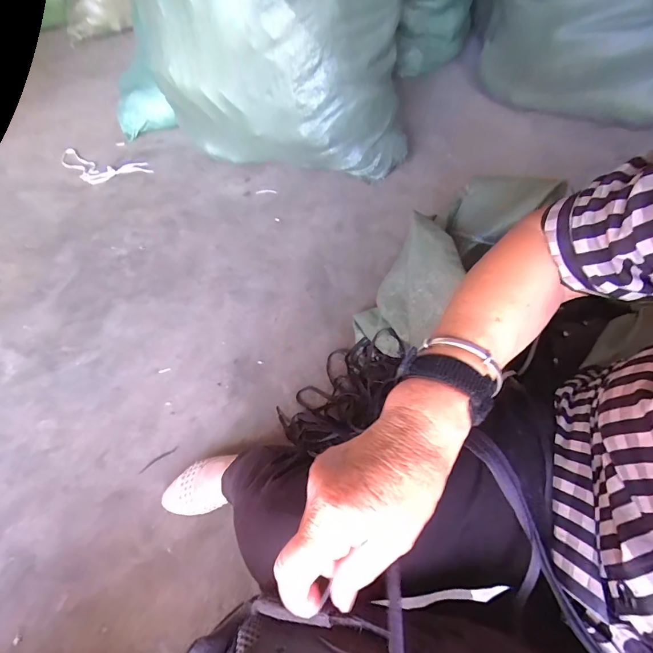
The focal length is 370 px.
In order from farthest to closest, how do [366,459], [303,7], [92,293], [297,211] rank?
[297,211] > [92,293] > [303,7] > [366,459]

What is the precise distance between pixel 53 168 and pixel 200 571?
1523mm

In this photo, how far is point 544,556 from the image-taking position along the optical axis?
0.269 meters

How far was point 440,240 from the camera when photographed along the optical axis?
0.646 m

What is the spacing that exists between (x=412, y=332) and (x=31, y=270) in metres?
1.156

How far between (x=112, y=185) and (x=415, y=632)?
5.015 feet

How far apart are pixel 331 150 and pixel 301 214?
8.39 inches

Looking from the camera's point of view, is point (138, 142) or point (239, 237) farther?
point (138, 142)

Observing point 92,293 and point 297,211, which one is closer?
point 92,293

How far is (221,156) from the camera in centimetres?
124.0

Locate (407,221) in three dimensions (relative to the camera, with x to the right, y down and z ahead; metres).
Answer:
(0.231, -0.298, 1.045)

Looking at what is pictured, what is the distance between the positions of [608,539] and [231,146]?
1.275m

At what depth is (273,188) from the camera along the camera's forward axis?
126.1 centimetres

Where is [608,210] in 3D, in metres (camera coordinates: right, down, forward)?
(0.179, -0.073, 0.233)

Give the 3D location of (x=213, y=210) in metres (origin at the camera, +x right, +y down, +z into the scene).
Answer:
(-0.365, -0.376, 1.190)

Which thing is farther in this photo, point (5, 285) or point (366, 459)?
point (5, 285)

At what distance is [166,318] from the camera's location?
3.155 ft

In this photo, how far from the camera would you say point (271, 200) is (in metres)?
1.207

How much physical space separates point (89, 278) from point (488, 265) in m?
1.125

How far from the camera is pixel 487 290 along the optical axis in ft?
0.897

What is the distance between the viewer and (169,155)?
4.497 ft

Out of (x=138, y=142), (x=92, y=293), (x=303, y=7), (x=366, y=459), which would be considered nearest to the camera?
(x=366, y=459)

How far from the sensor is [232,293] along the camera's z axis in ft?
3.261
